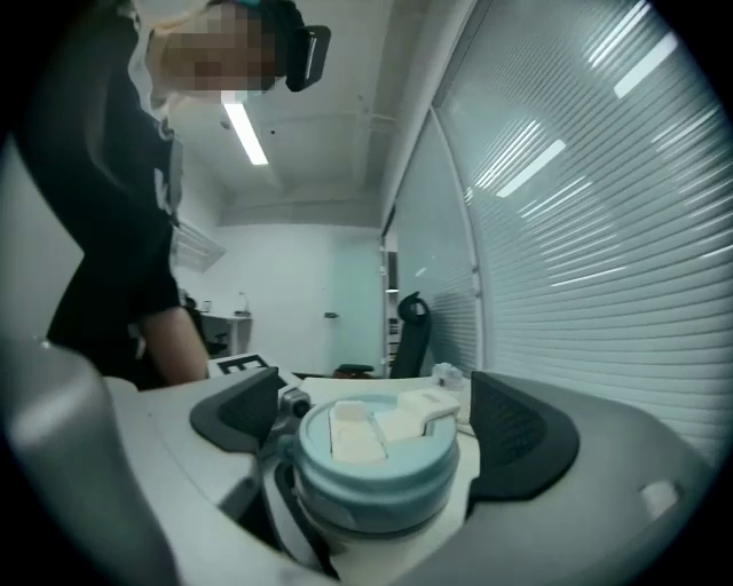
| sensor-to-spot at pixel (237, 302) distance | 2.50 metres |
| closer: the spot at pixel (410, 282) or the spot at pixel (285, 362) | the spot at pixel (410, 282) |
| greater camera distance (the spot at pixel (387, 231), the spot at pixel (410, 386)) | the spot at pixel (387, 231) |
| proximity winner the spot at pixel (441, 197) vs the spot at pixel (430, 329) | the spot at pixel (430, 329) |
